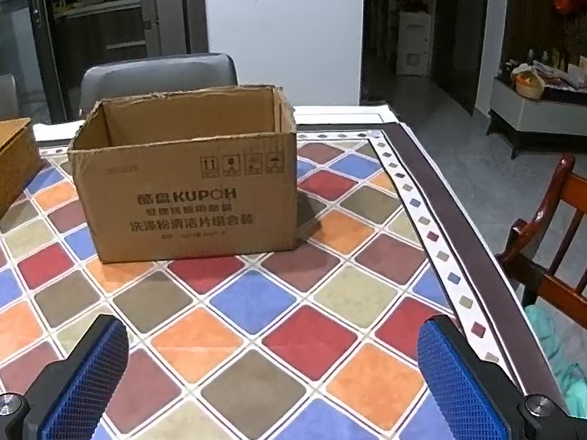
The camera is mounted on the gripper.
I'd like to know the width of the cardboard box at <174, 173>. Report lengths in centimeters.
Roughly 22.5 centimetres.
